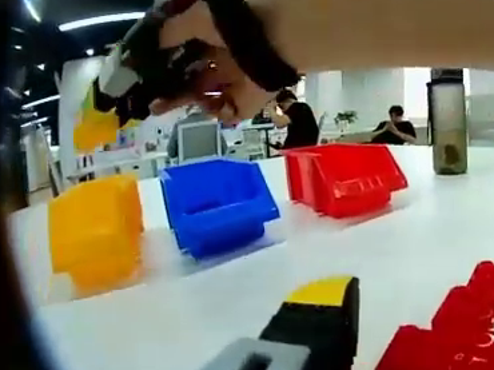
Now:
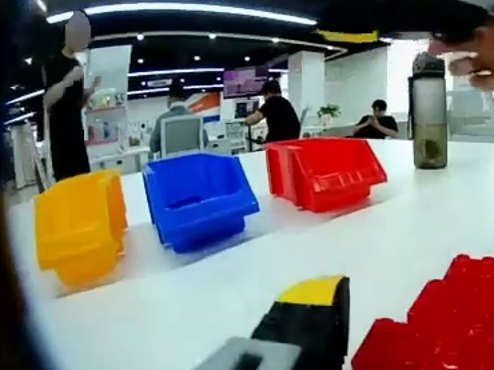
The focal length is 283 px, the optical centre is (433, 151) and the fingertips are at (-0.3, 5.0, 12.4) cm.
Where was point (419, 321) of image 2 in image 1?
[443, 327]
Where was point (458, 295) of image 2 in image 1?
[482, 302]
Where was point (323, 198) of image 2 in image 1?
[344, 204]
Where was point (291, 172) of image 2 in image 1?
[311, 178]
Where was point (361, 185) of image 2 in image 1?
[381, 190]
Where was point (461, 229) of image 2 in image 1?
[481, 234]
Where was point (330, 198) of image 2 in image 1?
[350, 204]
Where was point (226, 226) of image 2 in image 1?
[245, 232]
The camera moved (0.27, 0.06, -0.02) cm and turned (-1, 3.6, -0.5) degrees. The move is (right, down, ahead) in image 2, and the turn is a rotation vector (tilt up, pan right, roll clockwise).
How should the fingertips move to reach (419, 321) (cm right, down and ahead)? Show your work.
Same point in image 1: (443, 327)
Lens distortion: too large to triangulate
Depth by eye ≈ 11.3 cm
Right of the camera ≈ -0.6 cm
Down from the camera ≈ 7.8 cm
From the fingertips = (right, down, depth) - fingertips = (-0.6, 7.8, 11.3) - (-0.3, 5.0, 12.4) = (-0.3, 2.8, -1.1) cm
Between the fingers? no
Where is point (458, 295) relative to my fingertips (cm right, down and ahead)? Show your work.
Same point in image 1: (482, 302)
Lens distortion: too large to triangulate
Depth by eye ≈ 13.5 cm
Right of the camera ≈ 1.3 cm
Down from the camera ≈ 7.6 cm
From the fingertips = (right, down, depth) - fingertips = (1.3, 7.6, 13.5) - (-0.3, 5.0, 12.4) = (1.6, 2.6, 1.1) cm
Between the fingers? no
